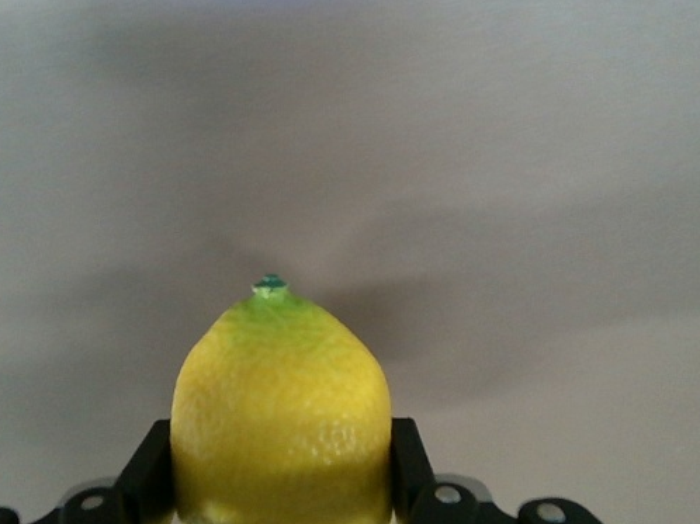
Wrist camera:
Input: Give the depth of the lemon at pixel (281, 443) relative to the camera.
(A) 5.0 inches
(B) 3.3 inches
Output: (A)
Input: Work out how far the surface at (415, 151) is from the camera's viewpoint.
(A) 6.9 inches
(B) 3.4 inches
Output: (A)
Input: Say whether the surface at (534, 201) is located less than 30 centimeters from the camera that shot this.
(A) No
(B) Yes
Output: (B)
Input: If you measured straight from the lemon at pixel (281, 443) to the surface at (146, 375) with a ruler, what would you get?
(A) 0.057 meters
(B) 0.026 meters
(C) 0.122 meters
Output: (C)
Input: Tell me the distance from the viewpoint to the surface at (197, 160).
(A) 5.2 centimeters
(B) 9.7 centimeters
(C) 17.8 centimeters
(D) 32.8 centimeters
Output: (C)
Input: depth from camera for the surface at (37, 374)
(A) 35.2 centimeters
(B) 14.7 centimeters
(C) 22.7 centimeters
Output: (C)
